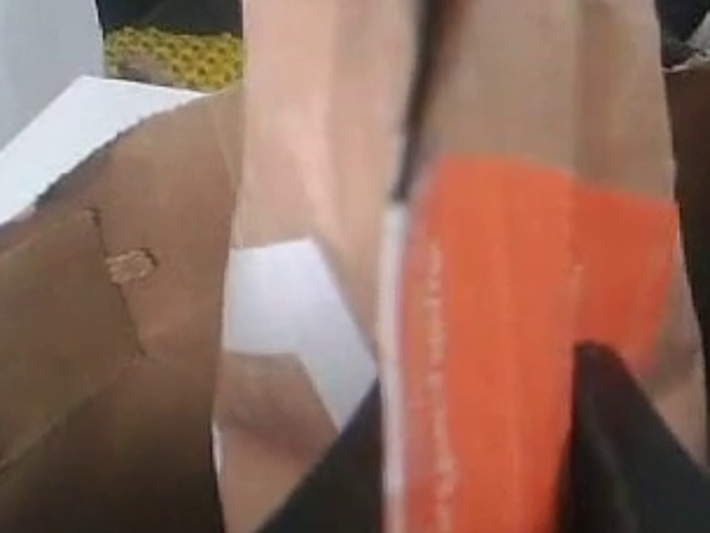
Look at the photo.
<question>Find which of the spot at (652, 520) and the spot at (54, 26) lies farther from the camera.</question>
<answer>spot at (54, 26)</answer>
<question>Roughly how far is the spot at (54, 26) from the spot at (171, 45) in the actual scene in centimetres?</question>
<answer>95.9</answer>
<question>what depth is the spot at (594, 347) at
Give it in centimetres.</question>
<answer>11.4</answer>
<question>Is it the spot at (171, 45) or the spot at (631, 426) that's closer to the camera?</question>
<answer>spot at (631, 426)</answer>
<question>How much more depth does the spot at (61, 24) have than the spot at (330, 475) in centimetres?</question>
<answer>77.8</answer>
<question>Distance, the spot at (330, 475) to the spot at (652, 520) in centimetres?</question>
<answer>2.5</answer>
